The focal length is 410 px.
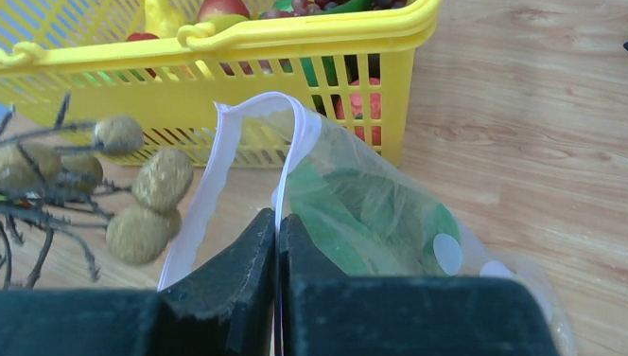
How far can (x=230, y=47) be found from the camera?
250 millimetres

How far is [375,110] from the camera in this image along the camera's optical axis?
12.97 inches

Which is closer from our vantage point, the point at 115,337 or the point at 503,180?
the point at 115,337

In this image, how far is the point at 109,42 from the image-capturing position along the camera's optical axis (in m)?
0.527

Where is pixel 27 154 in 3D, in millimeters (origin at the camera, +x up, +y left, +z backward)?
(8, 99, -134)

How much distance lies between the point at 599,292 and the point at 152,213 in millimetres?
372

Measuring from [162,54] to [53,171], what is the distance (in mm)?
145

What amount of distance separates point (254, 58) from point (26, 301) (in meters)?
0.244

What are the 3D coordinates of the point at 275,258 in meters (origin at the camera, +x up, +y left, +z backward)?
(-0.024, 0.011, -0.120)

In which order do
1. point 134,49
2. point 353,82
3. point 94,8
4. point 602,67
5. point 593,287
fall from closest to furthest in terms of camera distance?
point 134,49 < point 353,82 < point 593,287 < point 602,67 < point 94,8

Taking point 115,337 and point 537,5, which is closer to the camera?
point 115,337

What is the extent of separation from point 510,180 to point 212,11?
0.416 meters

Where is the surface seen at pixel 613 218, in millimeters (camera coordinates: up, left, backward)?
(-36, -271, -378)

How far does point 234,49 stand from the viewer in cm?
25.6

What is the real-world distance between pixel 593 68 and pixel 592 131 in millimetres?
83

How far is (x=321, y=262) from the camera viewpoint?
9.6cm

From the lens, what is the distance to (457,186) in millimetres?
424

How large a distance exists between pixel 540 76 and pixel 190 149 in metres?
0.400

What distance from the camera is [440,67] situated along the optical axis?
1.632ft

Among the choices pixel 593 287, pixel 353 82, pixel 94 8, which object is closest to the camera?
pixel 353 82

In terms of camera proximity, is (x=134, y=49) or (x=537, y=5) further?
(x=537, y=5)

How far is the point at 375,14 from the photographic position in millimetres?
223

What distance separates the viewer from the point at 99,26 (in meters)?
0.514
